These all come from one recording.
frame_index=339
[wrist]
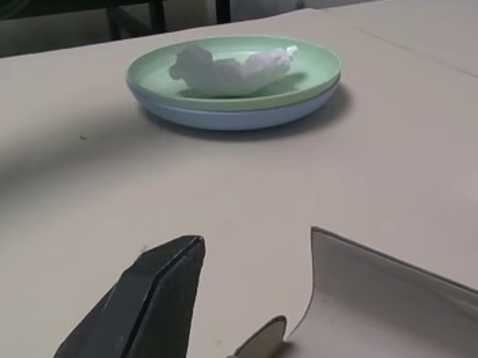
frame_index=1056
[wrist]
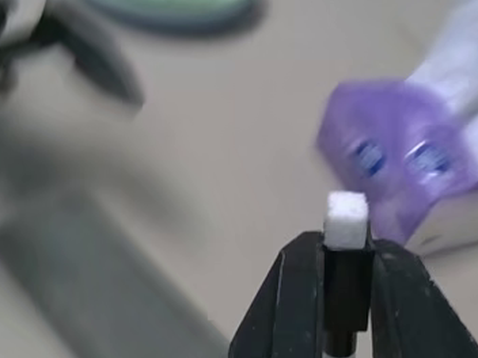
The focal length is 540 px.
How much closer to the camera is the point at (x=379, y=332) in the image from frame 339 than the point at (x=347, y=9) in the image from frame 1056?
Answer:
34.9 centimeters
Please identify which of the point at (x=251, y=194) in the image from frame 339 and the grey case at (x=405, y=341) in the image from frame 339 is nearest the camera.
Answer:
The grey case at (x=405, y=341) in the image from frame 339
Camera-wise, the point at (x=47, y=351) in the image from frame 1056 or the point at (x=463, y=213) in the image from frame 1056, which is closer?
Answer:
The point at (x=47, y=351) in the image from frame 1056
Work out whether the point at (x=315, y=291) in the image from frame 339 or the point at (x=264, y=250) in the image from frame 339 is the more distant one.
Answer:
The point at (x=264, y=250) in the image from frame 339
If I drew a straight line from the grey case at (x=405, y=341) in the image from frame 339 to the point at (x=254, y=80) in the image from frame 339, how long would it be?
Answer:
27.9 centimeters
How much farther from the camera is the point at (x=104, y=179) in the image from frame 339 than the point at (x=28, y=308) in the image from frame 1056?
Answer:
10.3 centimeters
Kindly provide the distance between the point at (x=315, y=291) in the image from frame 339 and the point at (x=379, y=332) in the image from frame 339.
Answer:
3.6 centimeters
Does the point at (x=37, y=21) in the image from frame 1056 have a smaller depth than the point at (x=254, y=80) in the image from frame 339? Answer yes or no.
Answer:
Yes
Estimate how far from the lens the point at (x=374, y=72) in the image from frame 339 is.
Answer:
55.7 centimeters
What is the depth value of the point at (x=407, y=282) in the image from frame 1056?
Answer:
10.0 centimeters
